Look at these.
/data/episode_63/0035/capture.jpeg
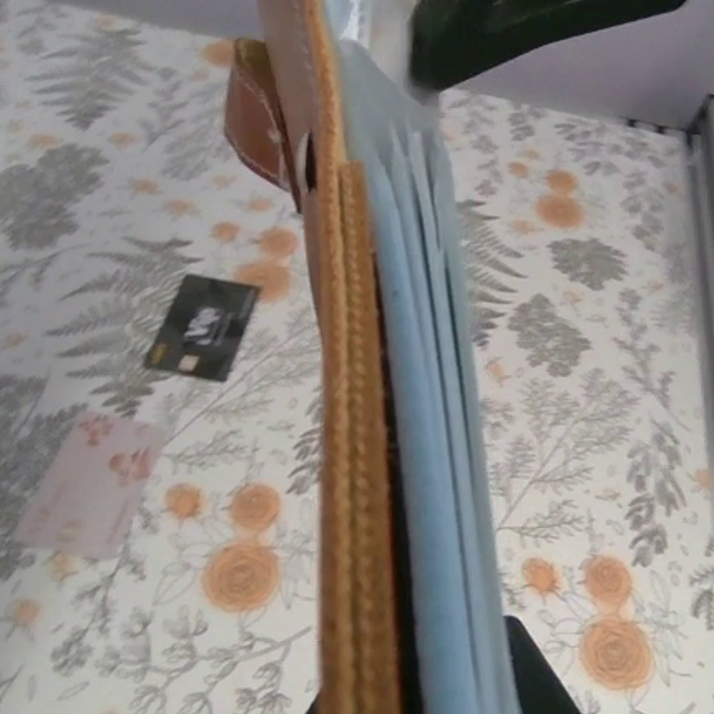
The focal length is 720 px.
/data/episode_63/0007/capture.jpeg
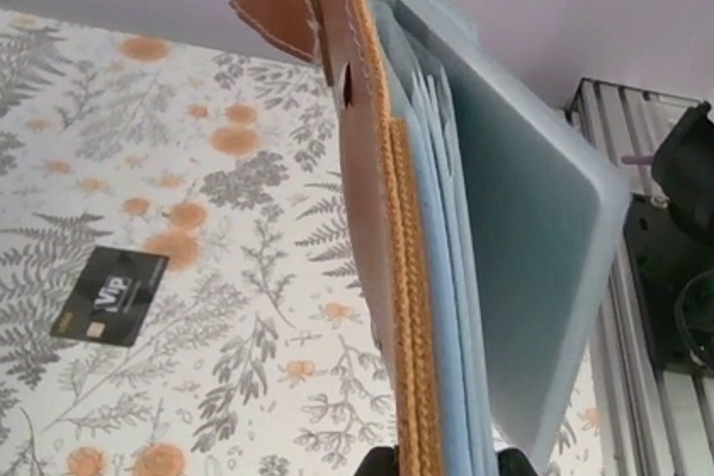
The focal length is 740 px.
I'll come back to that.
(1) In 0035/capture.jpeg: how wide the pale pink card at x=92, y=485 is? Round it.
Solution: Approximately 6 cm.
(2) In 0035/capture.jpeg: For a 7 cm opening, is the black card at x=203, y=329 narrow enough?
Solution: Yes.
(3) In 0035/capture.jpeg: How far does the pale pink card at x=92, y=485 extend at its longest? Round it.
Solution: Approximately 9 cm.
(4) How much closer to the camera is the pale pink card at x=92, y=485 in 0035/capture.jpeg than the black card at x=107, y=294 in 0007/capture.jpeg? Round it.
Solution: 10 cm.
